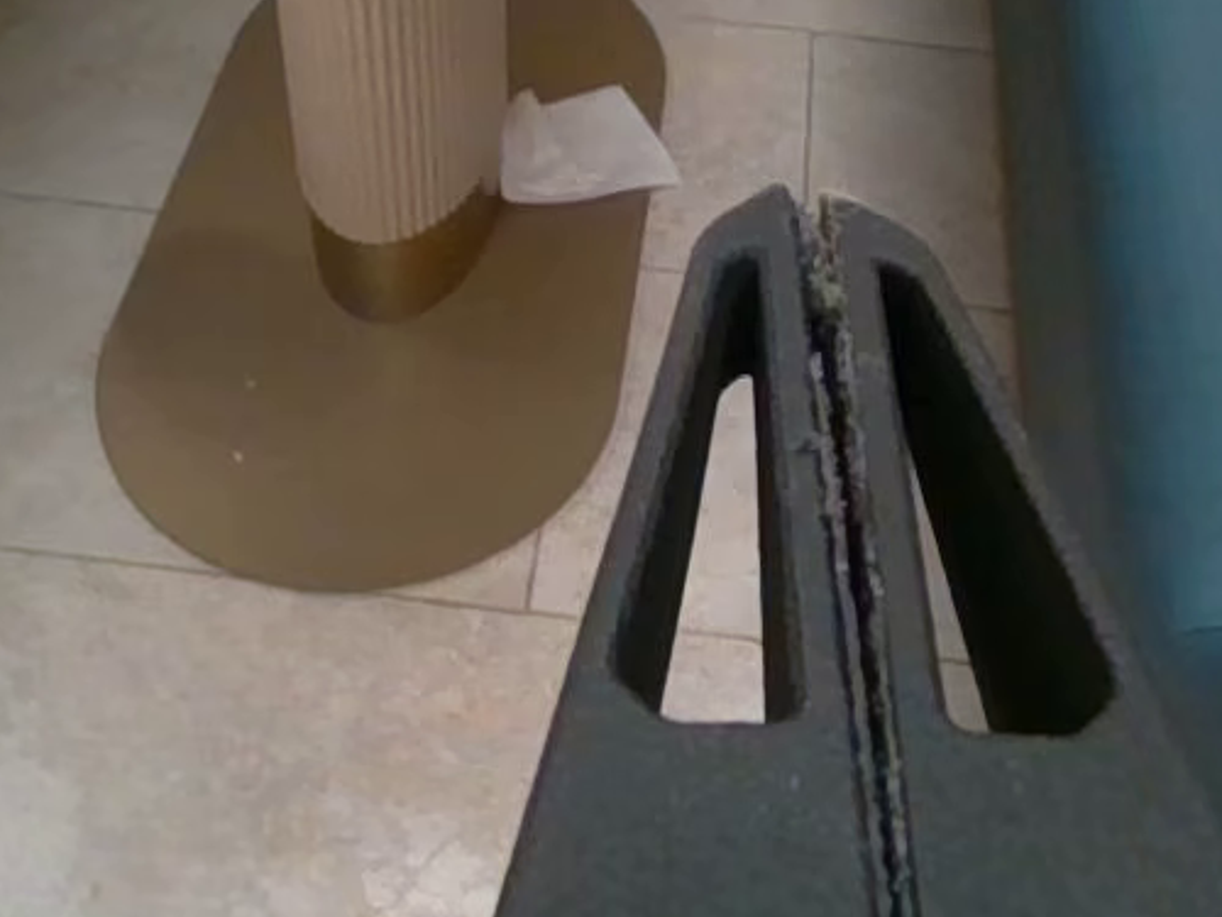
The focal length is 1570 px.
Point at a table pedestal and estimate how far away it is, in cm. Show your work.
Pixel: (377, 321)
Opposite edges: (154, 228), (631, 307)
Apparent span = √((631 - 154)² + (307 - 228)²) = 483 px
Actual span ≈ 38.2 cm
Distance from the camera = focal length × actual span / apparent span = 1570 × 38.2 / 483 = 124.2 cm
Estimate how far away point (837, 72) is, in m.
1.40
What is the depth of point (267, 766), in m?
0.97
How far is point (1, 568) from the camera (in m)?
1.04
